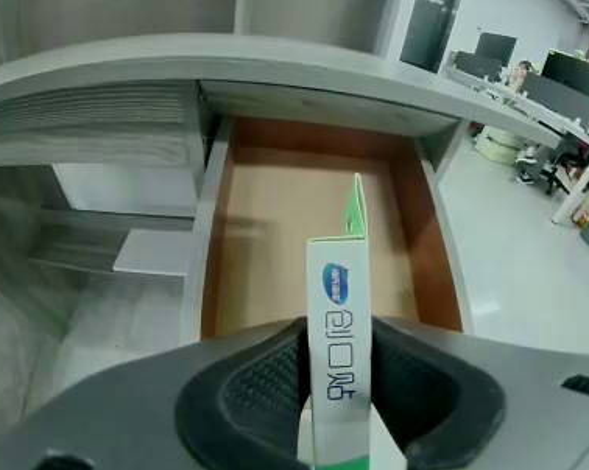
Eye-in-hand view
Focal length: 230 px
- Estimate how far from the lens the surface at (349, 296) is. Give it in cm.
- 9.6 cm
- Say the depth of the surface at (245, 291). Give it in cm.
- 19.2 cm
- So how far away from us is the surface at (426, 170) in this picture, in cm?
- 18.9 cm
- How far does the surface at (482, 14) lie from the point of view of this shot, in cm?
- 160.4 cm
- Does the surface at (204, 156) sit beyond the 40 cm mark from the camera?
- no
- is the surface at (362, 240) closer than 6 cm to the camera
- no
